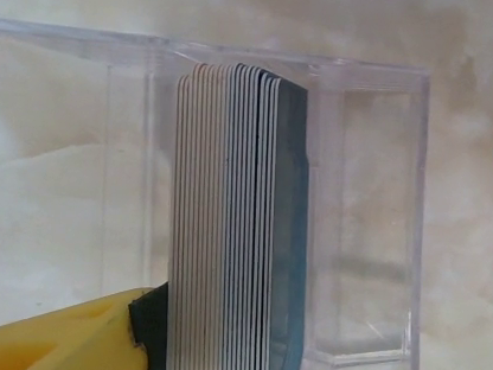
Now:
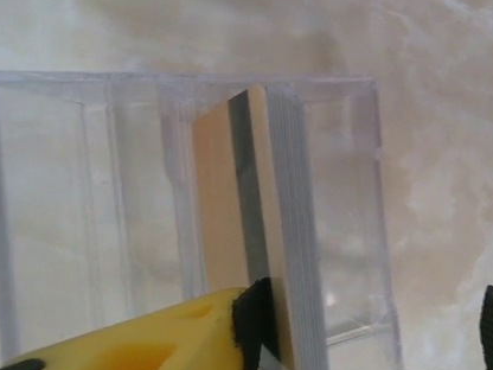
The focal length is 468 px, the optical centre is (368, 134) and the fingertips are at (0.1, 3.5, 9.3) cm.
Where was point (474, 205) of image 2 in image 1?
out of view
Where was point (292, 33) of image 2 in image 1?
[424, 9]
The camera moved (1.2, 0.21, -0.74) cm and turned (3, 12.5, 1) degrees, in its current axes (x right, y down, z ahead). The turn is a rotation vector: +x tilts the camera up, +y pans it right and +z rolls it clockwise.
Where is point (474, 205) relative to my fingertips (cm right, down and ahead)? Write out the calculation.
In image 1: out of view, so can't triangulate
Depth by eye ≈ 23.1 cm
Right of the camera = (x − centre x) × depth / focal length = (474 − 368) × 23.1 / 468 = 5.2 cm
Down from the camera = (y − centre y) × depth / focal length = (205 − 134) × 23.1 / 468 = 3.5 cm
From the fingertips = (right, down, depth) − fingertips = (5.2, 3.5, 23.1) − (0.1, 3.5, 9.3) = (5.1, 0.0, 13.8) cm
Between the fingers? no
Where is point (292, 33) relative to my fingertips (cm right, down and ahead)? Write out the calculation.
In image 1: (424, 9)
Lens distortion: small
Corrected for the turn = (424, 9) rotated by (-3, -12.5, -1) degrees = (319, 35)
Shift in x = 319 − 292 = 27 px
Pixels from centre = 319 − 368 = -49 px
Depth = (focal length × move right − pixels from centre × move ahead) / shift = (468 × 1.2 − (-49) × (-0.74)) / 27 = (561.6 − 36.26) / 27 = 525.34 / 27 = 19.5 cm
Right of the camera = (x − centre x) × depth / focal length = (292 − 368) × 19.5 / 468 = -3.2 cm
Down from the camera = (y − centre y) × depth / focal length = (33 − 134) × 19.5 / 468 = -4.2 cm
From the fingertips = (right, down, depth) − fingertips = (-3.2, -4.2, 19.5) − (0.1, 3.5, 9.3) = (-3.3, -7.7, 10.2) cm
Between the fingers? no
